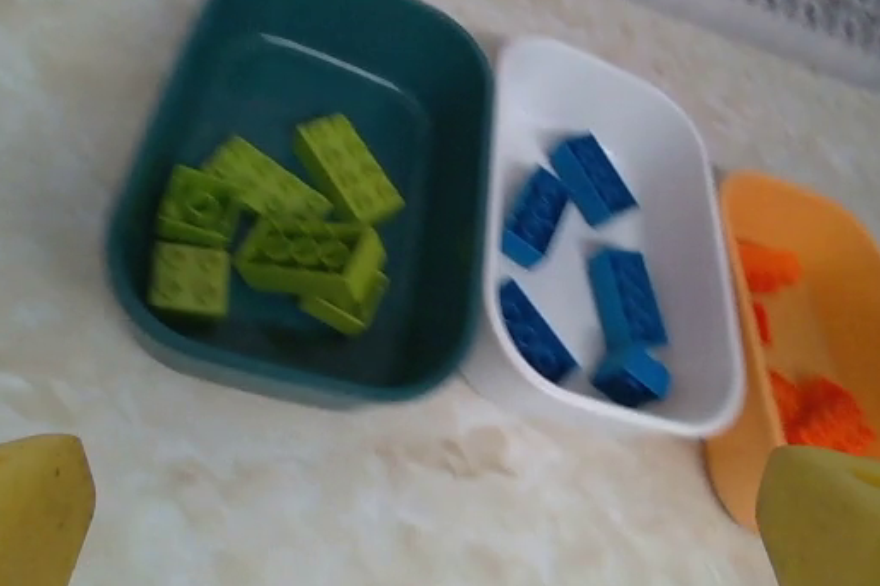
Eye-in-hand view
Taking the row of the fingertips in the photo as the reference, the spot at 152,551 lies below it.
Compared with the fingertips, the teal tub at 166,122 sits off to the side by 117mm left.
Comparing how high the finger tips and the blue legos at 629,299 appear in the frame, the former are lower.
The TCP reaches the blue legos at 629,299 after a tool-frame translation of 126mm right, 149mm down and 286mm forward.
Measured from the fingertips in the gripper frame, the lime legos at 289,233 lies 69mm left, 80mm down and 236mm forward.
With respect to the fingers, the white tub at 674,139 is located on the right.
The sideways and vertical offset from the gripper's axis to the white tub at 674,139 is 173mm right and 77mm down.
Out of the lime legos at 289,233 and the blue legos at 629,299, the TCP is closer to the lime legos.
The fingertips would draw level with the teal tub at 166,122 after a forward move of 222mm.
